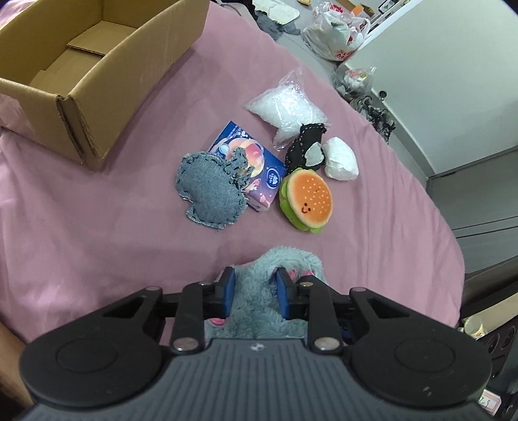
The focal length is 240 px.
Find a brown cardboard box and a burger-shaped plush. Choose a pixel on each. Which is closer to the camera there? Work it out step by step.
Brown cardboard box: pixel (80, 64), depth ≈ 16.4 cm
Burger-shaped plush: pixel (306, 199), depth ≈ 21.0 cm
Comparison: 16.4 < 21.0
Closer to the camera: brown cardboard box
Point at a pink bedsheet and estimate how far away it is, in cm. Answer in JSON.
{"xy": [85, 239], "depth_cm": 14.3}
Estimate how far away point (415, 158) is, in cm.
120.8
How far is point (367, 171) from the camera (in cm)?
29.0
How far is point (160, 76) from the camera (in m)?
0.179
